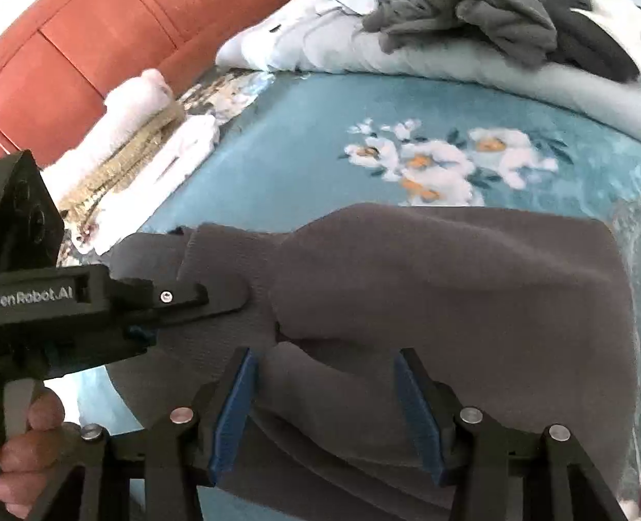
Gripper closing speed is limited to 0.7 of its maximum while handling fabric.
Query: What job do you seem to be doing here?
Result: You seem to be handling or folding a dark grey piece of cloth on a bed.
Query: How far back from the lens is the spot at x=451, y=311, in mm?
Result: 140 mm.
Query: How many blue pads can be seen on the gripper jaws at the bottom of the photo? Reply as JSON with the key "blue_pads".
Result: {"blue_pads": 2}
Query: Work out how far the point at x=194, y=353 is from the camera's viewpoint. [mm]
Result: 144 mm.
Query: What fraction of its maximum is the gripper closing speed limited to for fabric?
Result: It is limited to 0.7 of its maximum.
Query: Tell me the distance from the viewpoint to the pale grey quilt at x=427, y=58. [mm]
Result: 327 mm.
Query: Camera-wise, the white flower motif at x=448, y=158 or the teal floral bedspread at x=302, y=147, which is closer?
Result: The white flower motif.
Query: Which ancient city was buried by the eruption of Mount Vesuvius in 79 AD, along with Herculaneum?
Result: Pompeii was buried by that eruption.
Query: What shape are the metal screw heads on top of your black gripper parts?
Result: The screw heads are round.
